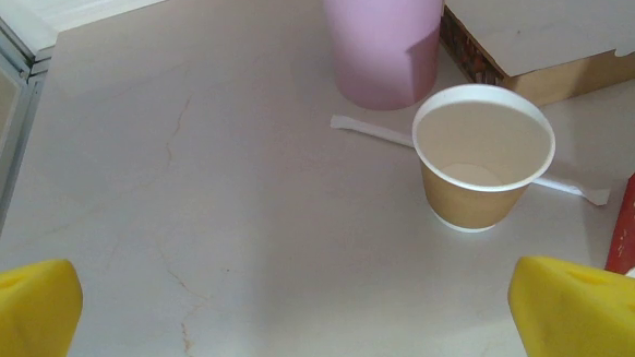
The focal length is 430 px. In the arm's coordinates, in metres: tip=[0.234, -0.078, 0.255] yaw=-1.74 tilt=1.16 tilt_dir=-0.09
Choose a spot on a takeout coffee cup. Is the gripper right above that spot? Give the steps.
Takeout coffee cup: at (482, 156)
Where the gripper would land: below the image
Error right in the image ≈ 0.120 m
Error up in the image ≈ 0.173 m
Image right, in the arm's axes = (cos(yaw), sin(yaw)) = (cos(-1.74), sin(-1.74)) = (-0.168, -0.986)
Image up, in the arm's axes = (-sin(yaw), cos(yaw)) = (0.986, -0.168)
Move = error right * image right + error up * image up = 0.120 * (-0.168, -0.986) + 0.173 * (0.986, -0.168) = (0.150, -0.147) m
New position = tip + move = (0.234, -0.078) + (0.150, -0.147) = (0.384, -0.225) m
Length of the move = sqrt(0.150^2 + (-0.147)^2) = 0.210 m
Lined up (within 0.02 m)? 0.210 >= 0.02, so no
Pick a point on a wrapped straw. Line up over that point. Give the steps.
Wrapped straw: at (373, 130)
Where the gripper would land: below the image
Error right in the image ≈ 0.036 m
Error up in the image ≈ 0.225 m
Image right, in the arm's axes = (cos(yaw), sin(yaw)) = (cos(-1.74), sin(-1.74)) = (-0.168, -0.986)
Image up, in the arm's axes = (-sin(yaw), cos(yaw)) = (0.986, -0.168)
Move = error right * image right + error up * image up = 0.036 * (-0.168, -0.986) + 0.225 * (0.986, -0.168) = (0.216, -0.073) m
New position = tip + move = (0.234, -0.078) + (0.216, -0.073) = (0.450, -0.151) m
Length of the move = sqrt(0.216^2 + (-0.073)^2) = 0.228 m
Lined up already (within 0.02 m)? 0.228 >= 0.02, so no
